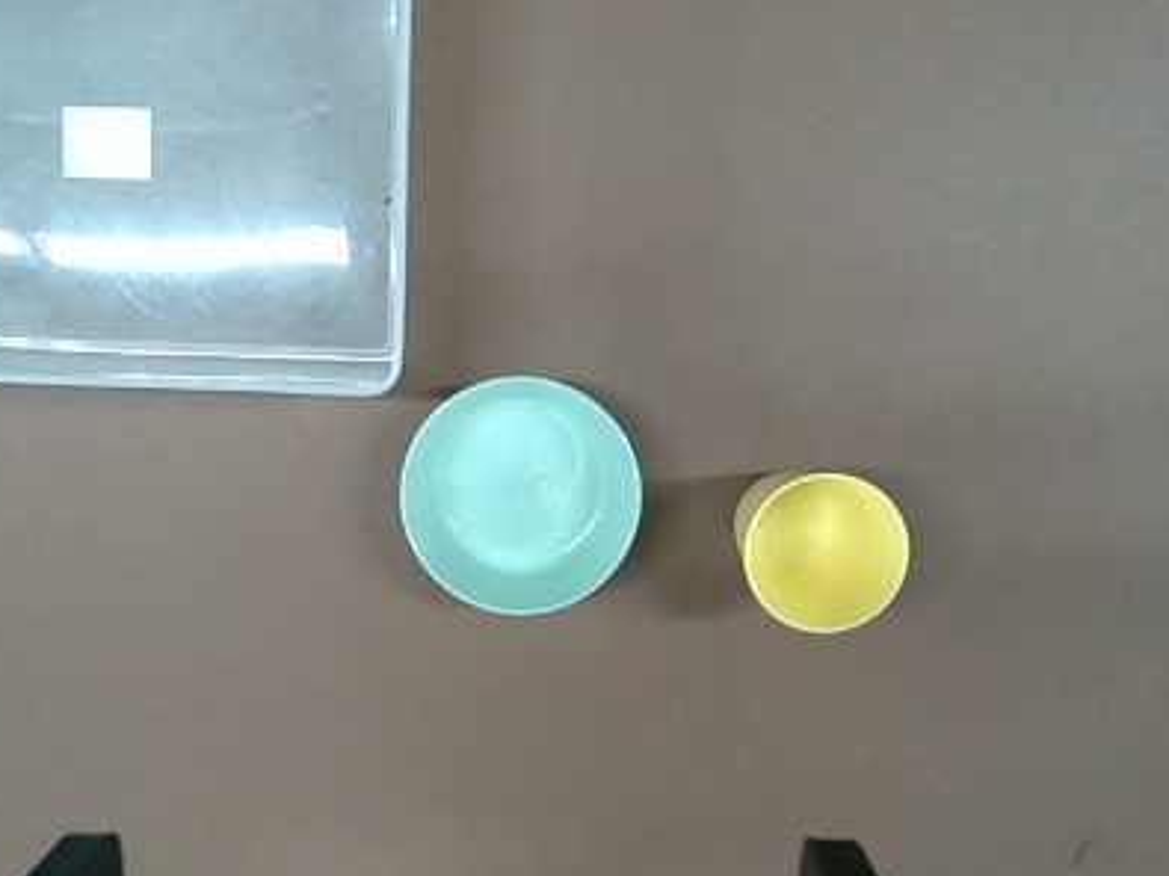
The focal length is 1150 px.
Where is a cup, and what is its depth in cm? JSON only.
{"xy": [824, 543], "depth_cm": 59.0}
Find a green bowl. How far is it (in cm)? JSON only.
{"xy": [519, 483], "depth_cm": 61.4}
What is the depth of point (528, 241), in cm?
59.7
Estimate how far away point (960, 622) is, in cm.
62.6
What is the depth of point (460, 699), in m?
0.629
